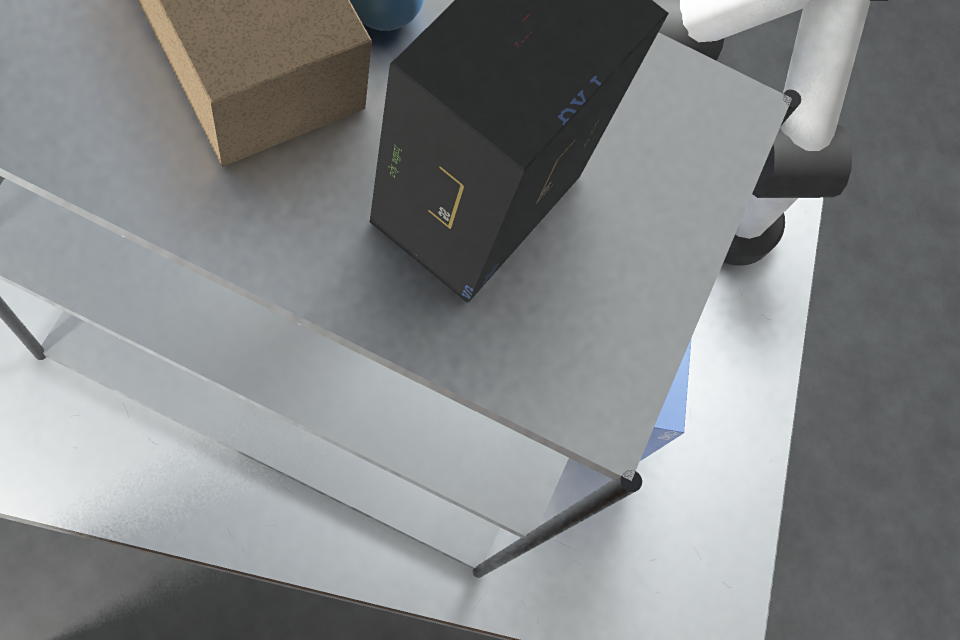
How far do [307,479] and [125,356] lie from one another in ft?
0.685

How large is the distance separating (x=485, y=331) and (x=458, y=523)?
523mm

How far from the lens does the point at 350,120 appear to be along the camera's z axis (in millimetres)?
585

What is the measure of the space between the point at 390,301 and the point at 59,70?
0.208 metres

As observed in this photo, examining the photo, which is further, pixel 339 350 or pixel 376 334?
pixel 339 350

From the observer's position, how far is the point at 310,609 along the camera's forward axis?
5.457ft

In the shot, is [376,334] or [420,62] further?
[376,334]

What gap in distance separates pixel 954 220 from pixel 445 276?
5.665 ft

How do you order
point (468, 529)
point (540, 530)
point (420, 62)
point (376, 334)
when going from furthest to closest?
point (468, 529)
point (540, 530)
point (376, 334)
point (420, 62)

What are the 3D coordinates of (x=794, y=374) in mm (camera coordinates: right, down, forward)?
(328, 57, 1158)

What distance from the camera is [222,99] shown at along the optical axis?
0.504 metres

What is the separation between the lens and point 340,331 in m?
0.550

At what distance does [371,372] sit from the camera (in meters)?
0.813

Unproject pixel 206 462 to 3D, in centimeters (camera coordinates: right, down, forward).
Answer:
(-25.8, 13.4, 104.5)

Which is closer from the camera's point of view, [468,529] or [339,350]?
[339,350]

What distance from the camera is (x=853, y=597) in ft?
5.870

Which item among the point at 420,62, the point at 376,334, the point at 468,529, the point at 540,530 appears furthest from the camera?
the point at 468,529

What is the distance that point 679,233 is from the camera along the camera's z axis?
0.593 meters

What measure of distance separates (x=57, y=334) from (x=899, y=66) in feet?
5.508

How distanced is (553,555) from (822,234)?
1128 mm

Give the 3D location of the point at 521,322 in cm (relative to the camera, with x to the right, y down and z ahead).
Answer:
(2.1, 0.1, 56.5)

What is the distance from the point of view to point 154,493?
1.030 m

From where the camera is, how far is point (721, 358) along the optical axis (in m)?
1.152
